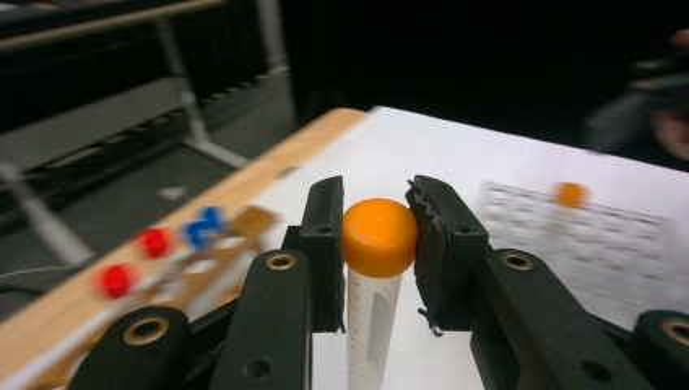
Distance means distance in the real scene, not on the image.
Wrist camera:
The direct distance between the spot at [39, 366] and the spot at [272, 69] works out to 2.68 m.
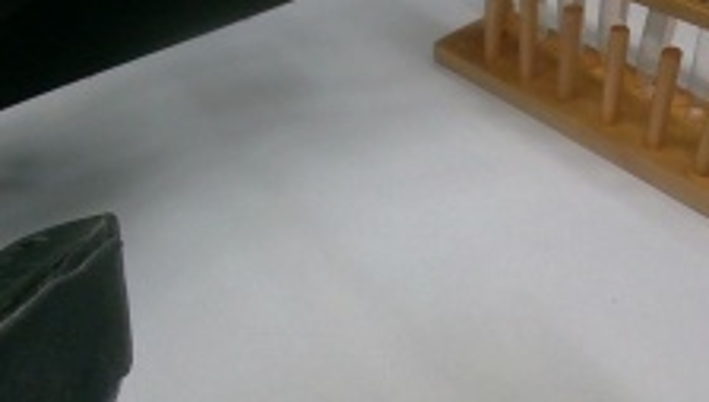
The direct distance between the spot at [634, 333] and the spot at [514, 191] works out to 0.10 m.
